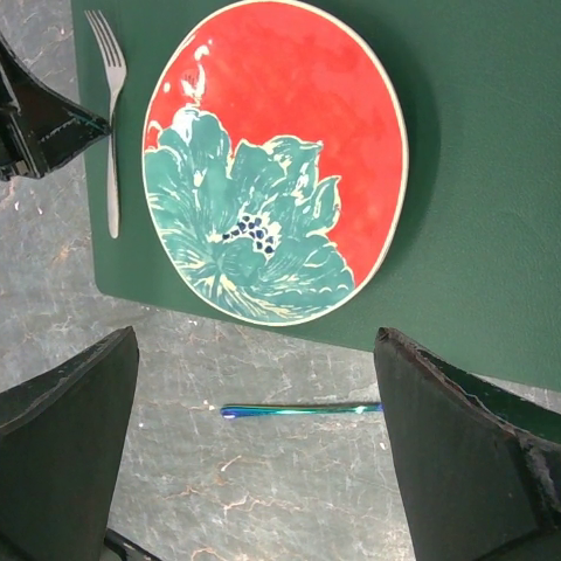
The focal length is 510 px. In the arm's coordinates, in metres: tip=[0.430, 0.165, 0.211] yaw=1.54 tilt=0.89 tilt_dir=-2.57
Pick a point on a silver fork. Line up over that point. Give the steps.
Silver fork: pixel (109, 47)
Going straight down, the gripper lands at: (446, 256)
Offset right in the picture: about -0.297 m
Offset up in the picture: about 0.162 m
Picture right, in the arm's axes = (cos(yaw), sin(yaw)) = (cos(1.54), sin(1.54)) = (0.031, 1.000)
Picture up, in the arm's axes = (-sin(yaw), cos(yaw)) = (-1.000, 0.031)
Move = offset right * picture right + offset up * picture up = -0.297 * (0.031, 1.000) + 0.162 * (-1.000, 0.031) = (-0.171, -0.292) m
Goal = tip + move = (0.430, 0.165) + (-0.171, -0.292) = (0.259, -0.127) m
Length of the move = sqrt((-0.171)^2 + (-0.292)^2) = 0.338 m
Lined up already (within 0.02 m)? 0.338 >= 0.02, so no
